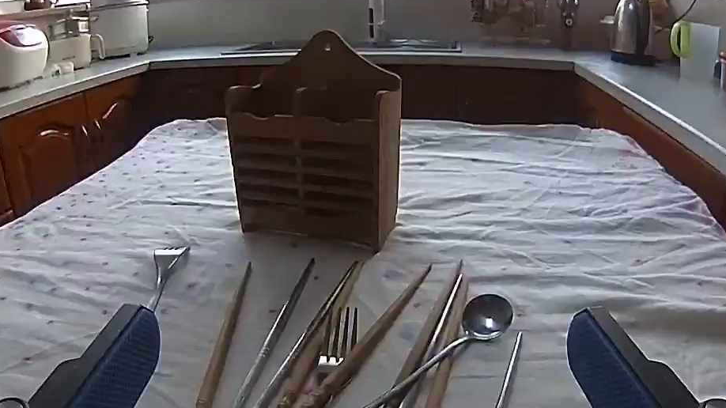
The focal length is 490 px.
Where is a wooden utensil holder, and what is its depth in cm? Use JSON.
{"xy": [314, 135], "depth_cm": 41.0}
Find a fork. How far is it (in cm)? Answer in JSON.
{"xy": [341, 335], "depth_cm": 31.0}
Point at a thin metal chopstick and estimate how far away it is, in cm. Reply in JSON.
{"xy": [283, 317], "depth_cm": 33.0}
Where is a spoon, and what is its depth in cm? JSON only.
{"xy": [485, 317], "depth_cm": 30.4}
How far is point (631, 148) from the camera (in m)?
0.65
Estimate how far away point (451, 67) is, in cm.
142.6
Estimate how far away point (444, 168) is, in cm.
61.4
